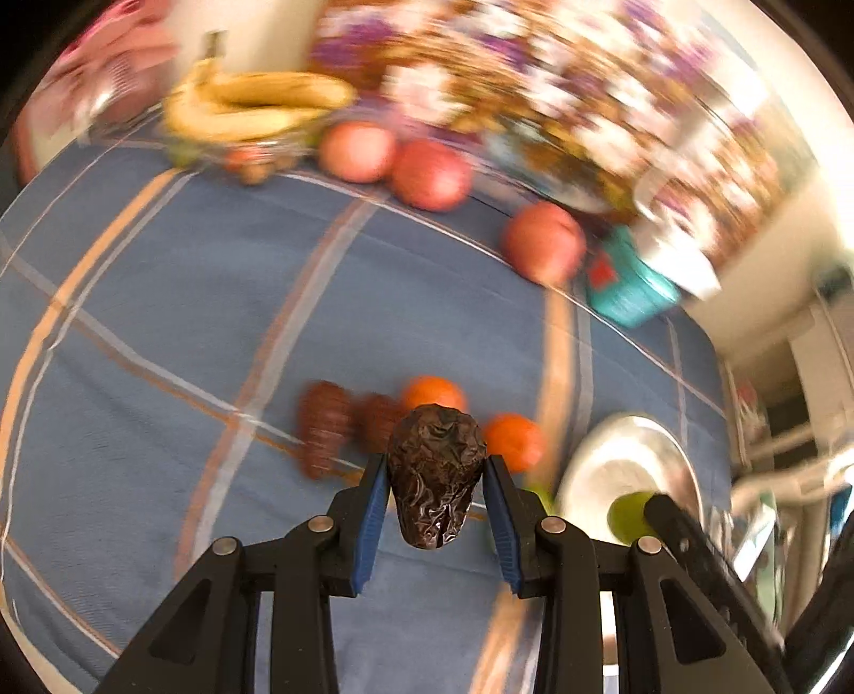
- Suppose a depth sensor read the dark wrinkled date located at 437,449 as exactly as far away as the dark brown fruit located at 324,415, and the reading for the dark brown fruit located at 324,415 was accurate. Was the reading for the dark wrinkled date too low or too high?
- too high
- A person stands in front of the camera, facing it. Which of their hands, left or right, is farther from the blue cloth located at 152,413?
- left
- Hooking the blue cloth located at 152,413 and towing it leftward across the picture would take it which way, toward the centre or away from the centre?
- away from the centre
